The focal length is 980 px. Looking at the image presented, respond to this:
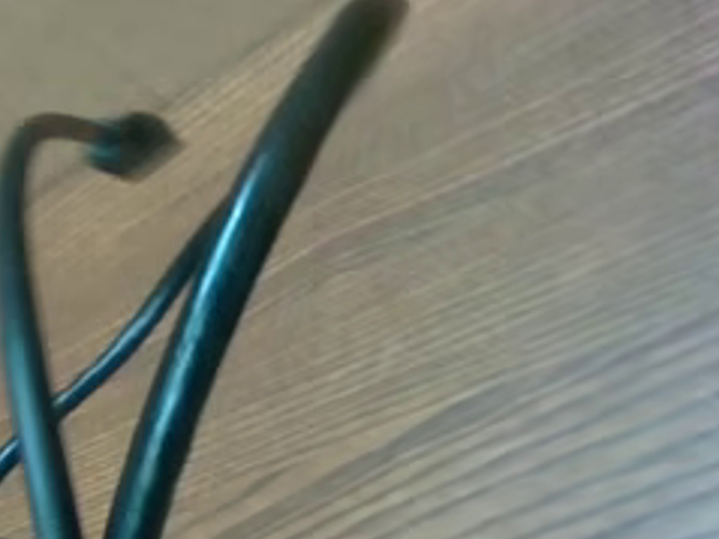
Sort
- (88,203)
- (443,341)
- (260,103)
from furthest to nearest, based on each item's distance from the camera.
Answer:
(88,203)
(260,103)
(443,341)

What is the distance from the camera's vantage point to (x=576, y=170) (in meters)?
0.416

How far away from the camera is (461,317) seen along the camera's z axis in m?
0.410

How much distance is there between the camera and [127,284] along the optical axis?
1.718 ft

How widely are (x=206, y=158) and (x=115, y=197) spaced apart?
0.067 m

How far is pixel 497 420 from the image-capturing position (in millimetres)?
382

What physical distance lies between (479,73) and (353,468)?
0.612ft

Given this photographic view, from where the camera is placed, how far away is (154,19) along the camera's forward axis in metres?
0.536

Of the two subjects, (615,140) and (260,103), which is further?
(260,103)

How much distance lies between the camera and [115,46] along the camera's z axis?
1.779 feet

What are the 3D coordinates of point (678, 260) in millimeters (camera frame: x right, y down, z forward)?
(106, -2, 378)

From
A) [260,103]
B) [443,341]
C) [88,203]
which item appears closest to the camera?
[443,341]

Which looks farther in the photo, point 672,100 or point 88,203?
point 88,203

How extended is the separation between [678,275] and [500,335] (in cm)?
6.4

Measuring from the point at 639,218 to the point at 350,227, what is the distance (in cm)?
12.4

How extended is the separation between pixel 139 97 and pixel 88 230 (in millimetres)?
85

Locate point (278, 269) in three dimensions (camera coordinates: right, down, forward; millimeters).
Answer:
(-40, 0, 473)

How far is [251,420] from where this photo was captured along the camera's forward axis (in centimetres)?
43.8

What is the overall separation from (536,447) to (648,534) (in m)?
0.047

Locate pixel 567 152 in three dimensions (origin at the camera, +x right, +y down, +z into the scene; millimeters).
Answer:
(78, -46, 422)

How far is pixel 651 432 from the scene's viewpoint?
0.353 meters

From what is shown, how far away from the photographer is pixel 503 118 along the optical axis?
17.59 inches
